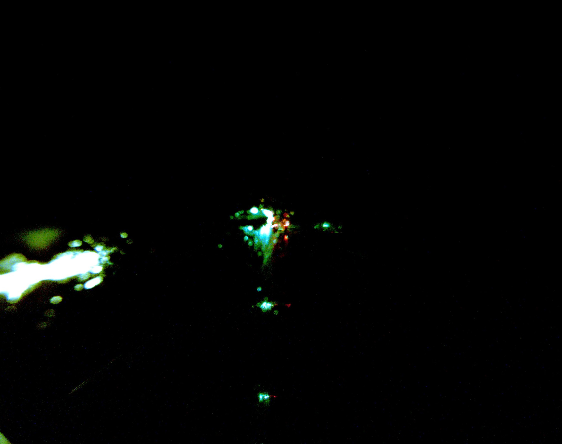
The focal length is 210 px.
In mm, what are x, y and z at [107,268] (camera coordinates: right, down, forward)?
(-2728, 728, 3235)

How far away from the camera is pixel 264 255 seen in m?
9.67

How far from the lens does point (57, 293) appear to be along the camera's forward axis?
9.74 feet

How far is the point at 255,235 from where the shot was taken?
5268 centimetres

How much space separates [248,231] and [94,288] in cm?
5014

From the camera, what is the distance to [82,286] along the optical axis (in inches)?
117

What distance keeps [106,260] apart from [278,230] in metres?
21.2

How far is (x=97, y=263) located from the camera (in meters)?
3.32

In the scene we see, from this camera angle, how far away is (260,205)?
53090 mm

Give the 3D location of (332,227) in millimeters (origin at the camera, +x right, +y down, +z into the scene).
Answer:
(5848, 788, 25816)

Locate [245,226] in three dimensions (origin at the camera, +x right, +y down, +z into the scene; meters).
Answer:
(-9.90, 1.53, 52.54)

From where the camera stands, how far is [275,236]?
963 inches

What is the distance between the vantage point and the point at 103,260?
338 cm

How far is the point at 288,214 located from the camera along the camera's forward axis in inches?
2100
